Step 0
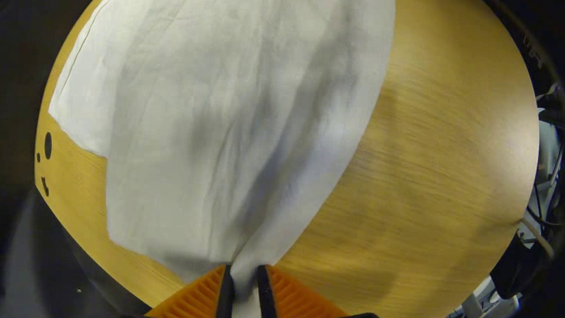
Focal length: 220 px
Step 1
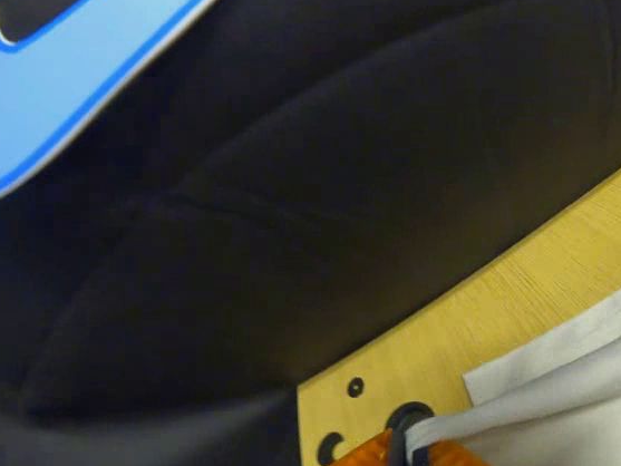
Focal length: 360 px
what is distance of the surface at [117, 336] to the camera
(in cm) 27.7 centimeters.
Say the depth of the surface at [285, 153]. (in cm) 21.5 centimeters.
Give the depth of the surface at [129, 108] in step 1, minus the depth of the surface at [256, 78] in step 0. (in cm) 4.4 centimeters.
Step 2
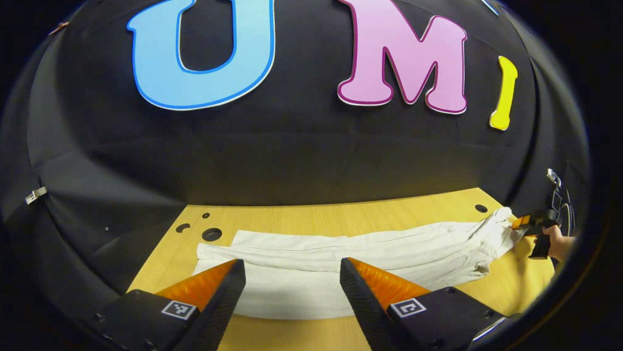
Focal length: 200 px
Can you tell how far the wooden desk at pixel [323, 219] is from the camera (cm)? 51.1 centimeters.
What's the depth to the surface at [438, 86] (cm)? 33.3 centimeters.
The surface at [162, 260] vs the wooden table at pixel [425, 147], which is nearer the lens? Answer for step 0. The wooden table at pixel [425, 147].
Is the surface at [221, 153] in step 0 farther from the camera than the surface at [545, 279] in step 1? No.
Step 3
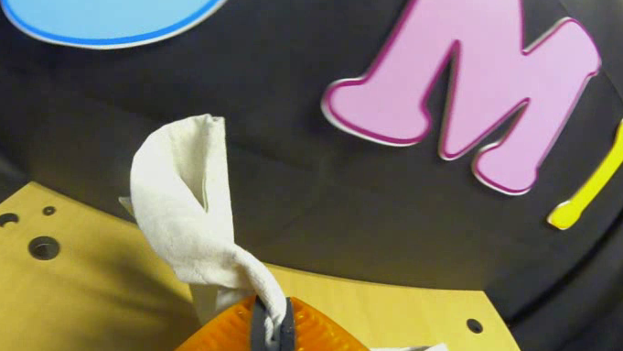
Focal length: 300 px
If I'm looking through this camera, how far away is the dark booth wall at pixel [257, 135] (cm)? 28.4 centimeters.
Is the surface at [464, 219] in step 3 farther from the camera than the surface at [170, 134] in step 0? Yes.
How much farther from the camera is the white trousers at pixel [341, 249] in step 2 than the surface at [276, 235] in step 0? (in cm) 28.0 centimeters.
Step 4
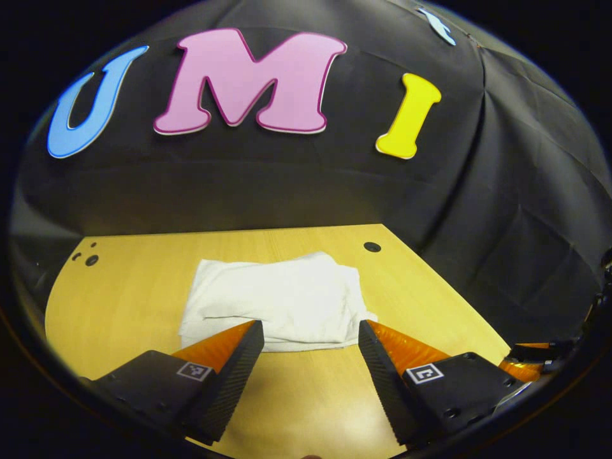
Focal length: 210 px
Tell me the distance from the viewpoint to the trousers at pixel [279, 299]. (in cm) 28.7 centimeters.
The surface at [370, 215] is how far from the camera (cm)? 53.1 centimeters.
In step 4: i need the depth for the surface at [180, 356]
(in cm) 6.8 centimeters.
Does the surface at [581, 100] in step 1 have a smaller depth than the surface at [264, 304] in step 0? No.
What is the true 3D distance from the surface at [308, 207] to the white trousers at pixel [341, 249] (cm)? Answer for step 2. 18.7 centimeters.
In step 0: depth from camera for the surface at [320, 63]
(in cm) 12.5 centimeters.
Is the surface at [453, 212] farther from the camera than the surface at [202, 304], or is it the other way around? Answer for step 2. The surface at [453, 212].
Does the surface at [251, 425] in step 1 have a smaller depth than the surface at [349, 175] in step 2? Yes.
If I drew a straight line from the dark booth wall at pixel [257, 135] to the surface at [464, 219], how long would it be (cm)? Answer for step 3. 32.0 centimeters.
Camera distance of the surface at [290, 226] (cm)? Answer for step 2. 48.4 centimeters.
